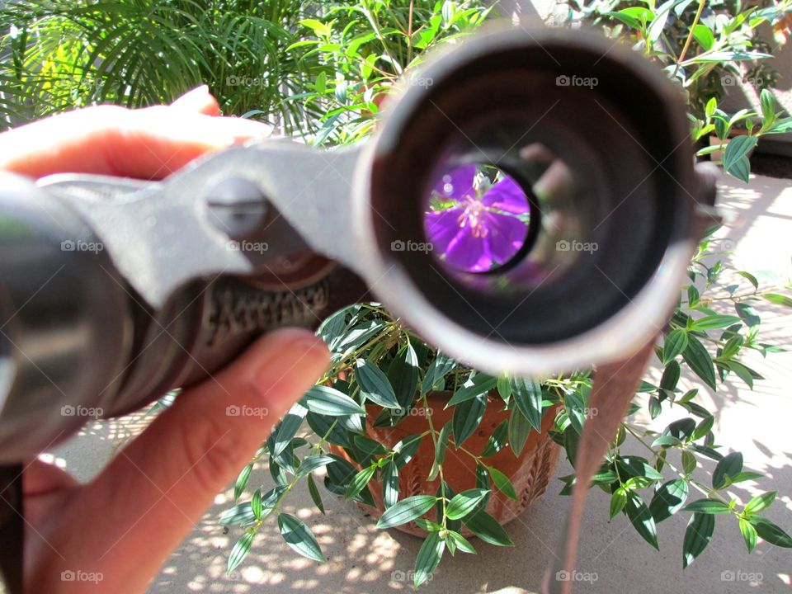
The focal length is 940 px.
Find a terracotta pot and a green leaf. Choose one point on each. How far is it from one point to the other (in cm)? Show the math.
Terracotta pot: at (463, 464), depth ~ 118.0 cm
Green leaf: at (404, 374), depth ~ 103.4 cm
Difference in the image plane ~ 14.5 cm
Depth difference = 118.0 - 103.4 = 14.6 cm
Distance = sqrt(difference in the image plane**2 + depth difference**2) = sqrt(14.5**2 + 14.6**2) = 20.6 cm
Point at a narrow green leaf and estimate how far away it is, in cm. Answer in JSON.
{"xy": [330, 403], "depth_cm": 96.7}
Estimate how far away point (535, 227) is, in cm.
70.6
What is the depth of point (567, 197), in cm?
66.7
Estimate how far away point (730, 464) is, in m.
1.05
